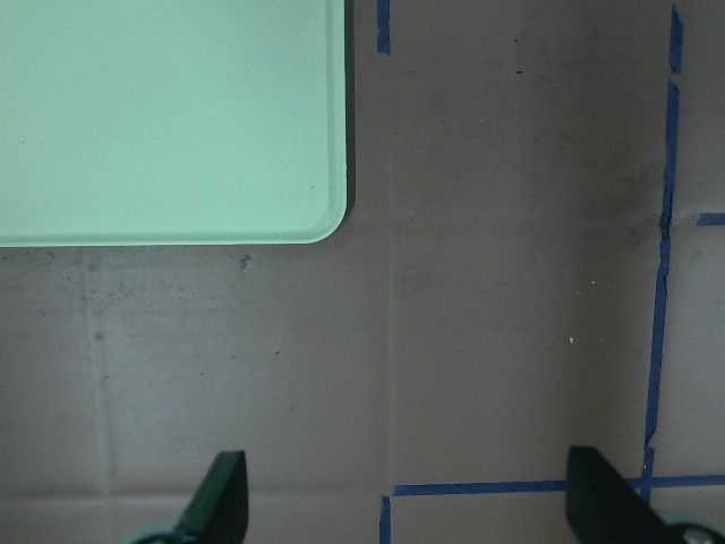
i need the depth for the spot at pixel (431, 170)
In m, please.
about 0.431 m
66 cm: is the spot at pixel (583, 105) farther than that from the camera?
nope
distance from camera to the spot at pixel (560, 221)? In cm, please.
about 44.1 cm
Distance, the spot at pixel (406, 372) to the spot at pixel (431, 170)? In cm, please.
about 17.2 cm
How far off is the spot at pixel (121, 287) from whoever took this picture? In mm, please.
about 435 mm
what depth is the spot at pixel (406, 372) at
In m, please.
about 0.453 m
